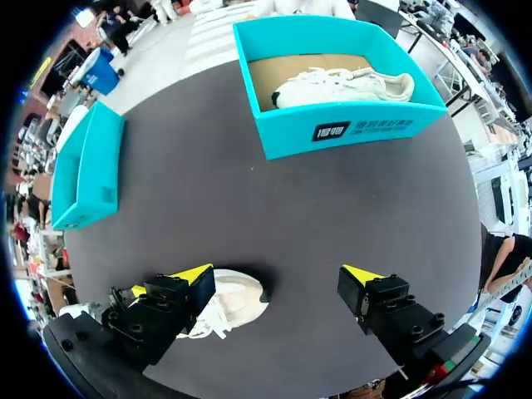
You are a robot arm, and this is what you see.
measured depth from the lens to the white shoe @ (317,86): 240 millimeters
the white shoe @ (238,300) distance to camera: 226 millimeters
